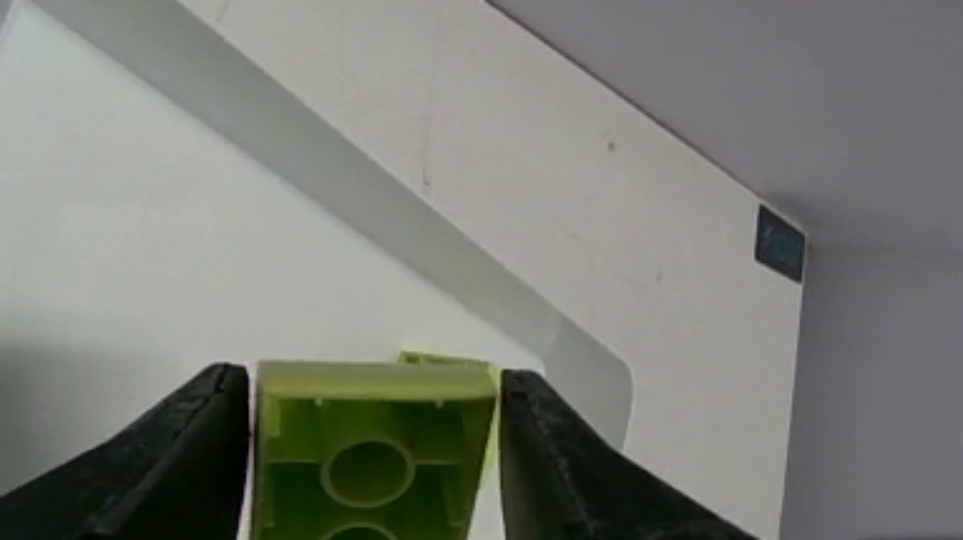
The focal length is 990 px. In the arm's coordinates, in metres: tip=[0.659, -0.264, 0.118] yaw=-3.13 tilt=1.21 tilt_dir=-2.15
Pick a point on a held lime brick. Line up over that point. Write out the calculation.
Held lime brick: pixel (370, 508)
Spot straight below the gripper: (370, 389)
Error right in the image ≈ -0.003 m
Error up in the image ≈ -0.018 m
Image right, in the arm's axes = (cos(yaw), sin(yaw)) = (cos(-3.13), sin(-3.13)) = (-1.000, -0.012)
Image up, in the arm's axes = (-sin(yaw), cos(yaw)) = (0.012, -1.000)
Move = error right × image right + error up × image up = -0.003 × (-1.000, -0.012) + (-0.018) × (0.012, -1.000) = (0.003, 0.018) m
Goal = tip + move = (0.659, -0.264) + (0.003, 0.018) = (0.662, -0.246) m
Length of the move = √(0.003² + 0.018²) = 0.018 m
Lined up before moving (within 0.02 m)? 0.018 < 0.02, so yes
